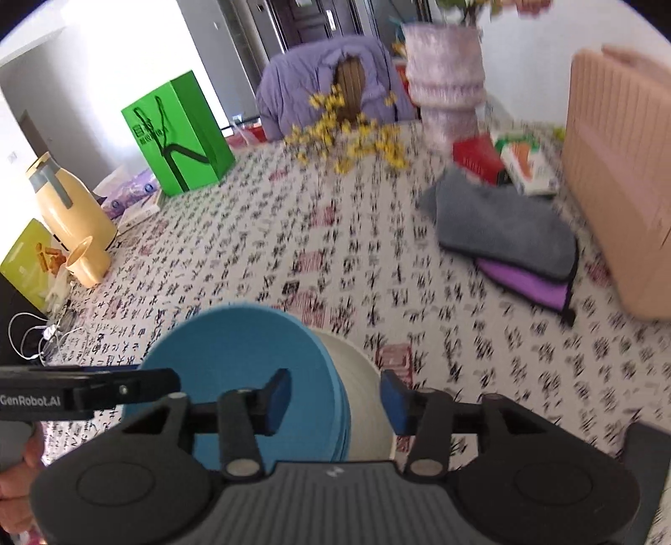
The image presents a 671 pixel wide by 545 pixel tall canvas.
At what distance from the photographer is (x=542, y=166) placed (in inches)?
13.73

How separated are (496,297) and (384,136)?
1.196ft

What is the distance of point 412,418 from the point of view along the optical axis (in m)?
0.09

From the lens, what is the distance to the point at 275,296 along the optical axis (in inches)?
14.53

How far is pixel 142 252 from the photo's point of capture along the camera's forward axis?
0.53 metres

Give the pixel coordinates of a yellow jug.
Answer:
(71, 206)

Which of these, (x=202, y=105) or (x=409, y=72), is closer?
(x=409, y=72)

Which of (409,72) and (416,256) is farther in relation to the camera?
(409,72)

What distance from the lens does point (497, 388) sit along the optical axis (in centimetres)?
24.0

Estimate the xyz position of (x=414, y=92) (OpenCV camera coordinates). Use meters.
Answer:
(0.127, -0.344, 0.412)

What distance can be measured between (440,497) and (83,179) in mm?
4698

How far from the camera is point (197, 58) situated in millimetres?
1845

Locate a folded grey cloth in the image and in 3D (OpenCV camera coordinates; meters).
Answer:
(504, 222), at (0.179, -0.085, 0.291)

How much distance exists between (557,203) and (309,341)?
0.41 m

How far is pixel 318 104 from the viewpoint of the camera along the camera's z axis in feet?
1.40

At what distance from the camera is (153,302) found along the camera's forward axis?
42.7cm

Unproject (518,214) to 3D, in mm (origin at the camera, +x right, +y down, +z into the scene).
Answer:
(203, -99, 296)

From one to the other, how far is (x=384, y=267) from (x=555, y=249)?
0.20 m

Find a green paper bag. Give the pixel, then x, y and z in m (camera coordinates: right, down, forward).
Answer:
[185,134], at (-0.313, -0.348, 0.523)

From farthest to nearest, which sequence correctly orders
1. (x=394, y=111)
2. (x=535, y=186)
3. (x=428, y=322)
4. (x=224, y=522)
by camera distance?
(x=394, y=111) → (x=535, y=186) → (x=428, y=322) → (x=224, y=522)
